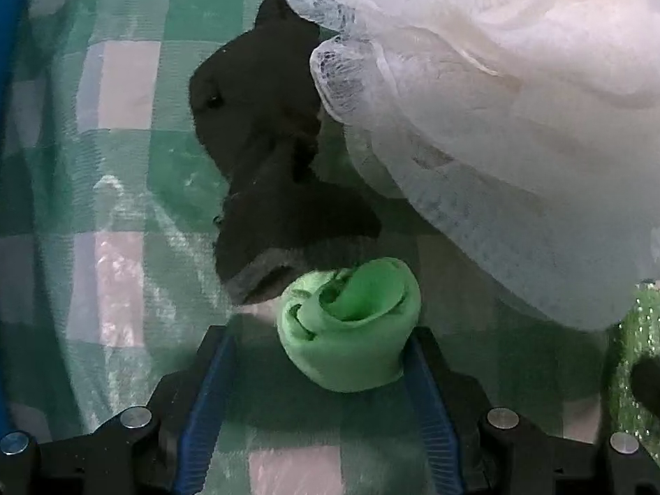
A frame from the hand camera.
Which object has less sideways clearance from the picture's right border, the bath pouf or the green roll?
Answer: the bath pouf
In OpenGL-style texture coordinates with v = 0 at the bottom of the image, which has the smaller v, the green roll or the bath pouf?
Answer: the green roll
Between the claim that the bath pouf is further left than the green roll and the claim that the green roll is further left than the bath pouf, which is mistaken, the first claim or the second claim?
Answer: the first claim
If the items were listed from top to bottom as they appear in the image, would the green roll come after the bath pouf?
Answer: yes
